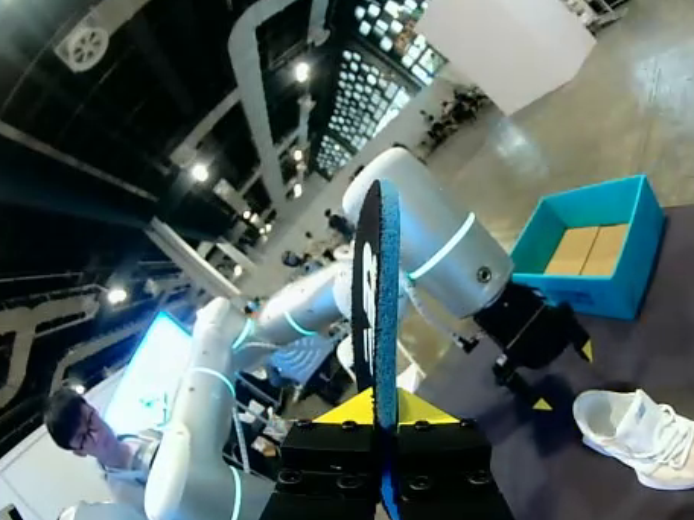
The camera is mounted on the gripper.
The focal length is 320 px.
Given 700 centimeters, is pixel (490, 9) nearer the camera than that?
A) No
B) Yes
B
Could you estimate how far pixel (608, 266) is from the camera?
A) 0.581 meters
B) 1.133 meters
A
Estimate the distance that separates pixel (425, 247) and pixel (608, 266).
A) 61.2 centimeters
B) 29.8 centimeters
A
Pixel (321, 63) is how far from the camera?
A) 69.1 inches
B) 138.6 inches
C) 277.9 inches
C
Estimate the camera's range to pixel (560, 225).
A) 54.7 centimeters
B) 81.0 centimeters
B
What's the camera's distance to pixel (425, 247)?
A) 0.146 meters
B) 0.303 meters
B
